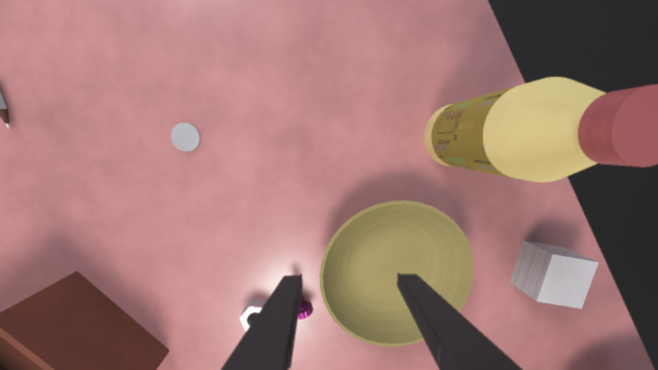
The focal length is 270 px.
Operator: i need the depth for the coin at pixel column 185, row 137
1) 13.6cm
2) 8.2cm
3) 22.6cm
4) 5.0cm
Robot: 3)
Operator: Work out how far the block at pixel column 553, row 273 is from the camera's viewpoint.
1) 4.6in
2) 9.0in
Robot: 2)
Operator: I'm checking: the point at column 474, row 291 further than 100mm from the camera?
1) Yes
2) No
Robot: 1)
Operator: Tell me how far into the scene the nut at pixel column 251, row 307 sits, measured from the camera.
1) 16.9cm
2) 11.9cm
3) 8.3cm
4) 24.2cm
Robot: 4)
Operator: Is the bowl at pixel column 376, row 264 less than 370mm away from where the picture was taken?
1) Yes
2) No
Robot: 1)
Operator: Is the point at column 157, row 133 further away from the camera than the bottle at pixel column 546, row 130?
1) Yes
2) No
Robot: 1)
